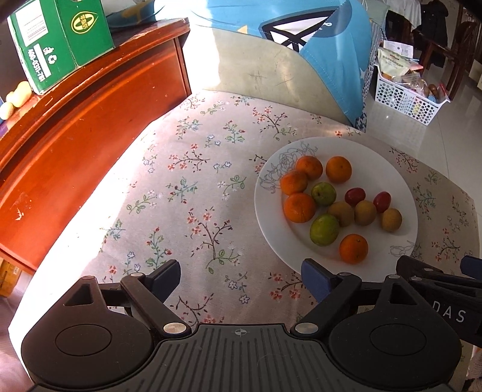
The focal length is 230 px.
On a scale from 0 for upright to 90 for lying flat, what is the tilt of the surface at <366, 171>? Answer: 78°
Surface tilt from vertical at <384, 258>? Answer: 73°
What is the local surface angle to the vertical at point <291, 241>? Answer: 76°
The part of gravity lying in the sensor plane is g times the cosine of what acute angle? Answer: 56°
